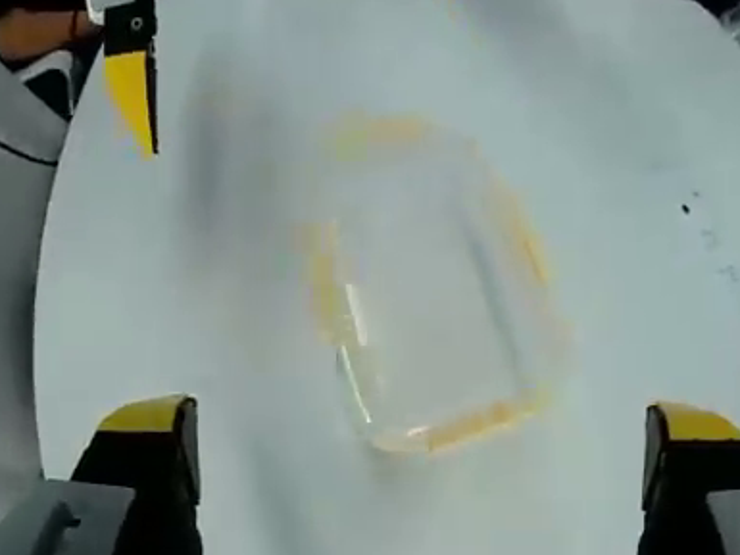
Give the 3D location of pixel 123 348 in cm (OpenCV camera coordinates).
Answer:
(-16.9, 5.3, 24.1)

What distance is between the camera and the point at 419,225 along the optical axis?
0.28 m

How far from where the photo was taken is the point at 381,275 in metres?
0.27

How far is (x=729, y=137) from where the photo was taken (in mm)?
355

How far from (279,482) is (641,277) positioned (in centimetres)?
29.8

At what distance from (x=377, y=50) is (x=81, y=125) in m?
0.32

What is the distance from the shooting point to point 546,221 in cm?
29.0

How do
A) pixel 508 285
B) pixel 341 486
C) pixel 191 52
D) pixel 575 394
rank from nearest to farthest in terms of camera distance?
pixel 341 486, pixel 575 394, pixel 508 285, pixel 191 52

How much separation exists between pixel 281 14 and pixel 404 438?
0.44 metres

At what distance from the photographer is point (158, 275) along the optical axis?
0.864ft

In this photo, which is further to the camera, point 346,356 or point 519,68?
point 519,68

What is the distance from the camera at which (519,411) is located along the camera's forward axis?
9.25 inches

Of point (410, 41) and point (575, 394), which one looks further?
point (410, 41)

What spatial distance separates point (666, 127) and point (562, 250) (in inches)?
9.70

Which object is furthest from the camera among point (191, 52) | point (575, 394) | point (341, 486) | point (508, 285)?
point (191, 52)

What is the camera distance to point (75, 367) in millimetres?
233

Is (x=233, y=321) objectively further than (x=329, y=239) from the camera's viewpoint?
No

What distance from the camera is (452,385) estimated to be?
0.793 feet

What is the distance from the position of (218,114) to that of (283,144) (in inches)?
3.02

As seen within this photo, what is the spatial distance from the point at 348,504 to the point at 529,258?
20.5 centimetres

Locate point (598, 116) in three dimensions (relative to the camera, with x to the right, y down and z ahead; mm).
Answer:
(231, -161, 343)

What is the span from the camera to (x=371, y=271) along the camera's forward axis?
0.886 ft

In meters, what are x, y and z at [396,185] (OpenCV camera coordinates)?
(0.020, -0.069, 0.298)
